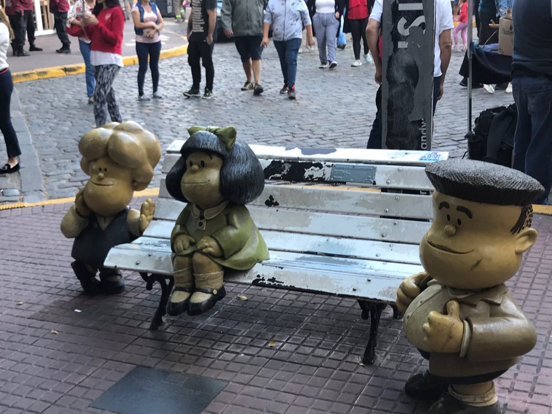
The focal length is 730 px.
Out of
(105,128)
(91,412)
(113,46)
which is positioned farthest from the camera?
(113,46)

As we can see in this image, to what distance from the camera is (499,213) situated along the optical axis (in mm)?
2900

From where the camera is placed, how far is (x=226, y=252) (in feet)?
13.2

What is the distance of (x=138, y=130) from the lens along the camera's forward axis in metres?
4.61

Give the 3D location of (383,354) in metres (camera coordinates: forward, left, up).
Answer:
(4.02, -0.59, -0.81)

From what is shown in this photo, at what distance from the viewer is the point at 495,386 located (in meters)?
3.68

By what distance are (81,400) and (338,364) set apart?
4.45 feet

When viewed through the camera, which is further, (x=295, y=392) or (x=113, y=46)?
(x=113, y=46)

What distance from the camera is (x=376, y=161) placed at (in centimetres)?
443

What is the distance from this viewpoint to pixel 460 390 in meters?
3.27

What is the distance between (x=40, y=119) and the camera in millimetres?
10750

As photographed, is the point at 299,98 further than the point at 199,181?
Yes

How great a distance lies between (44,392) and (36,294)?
4.38 feet

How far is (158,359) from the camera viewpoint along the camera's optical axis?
13.4 ft

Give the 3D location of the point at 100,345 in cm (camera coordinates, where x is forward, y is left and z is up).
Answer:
(426, 102, -81)

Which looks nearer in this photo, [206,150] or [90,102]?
[206,150]

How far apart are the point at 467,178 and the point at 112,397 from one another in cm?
210

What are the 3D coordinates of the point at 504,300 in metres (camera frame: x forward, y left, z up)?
(3.06, -0.96, -0.39)

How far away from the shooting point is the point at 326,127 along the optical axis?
9.70 m

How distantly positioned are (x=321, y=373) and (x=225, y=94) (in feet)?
29.4

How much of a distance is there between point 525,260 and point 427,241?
246 cm

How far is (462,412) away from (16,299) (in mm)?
3093

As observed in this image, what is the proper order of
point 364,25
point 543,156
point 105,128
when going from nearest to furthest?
point 105,128 < point 543,156 < point 364,25
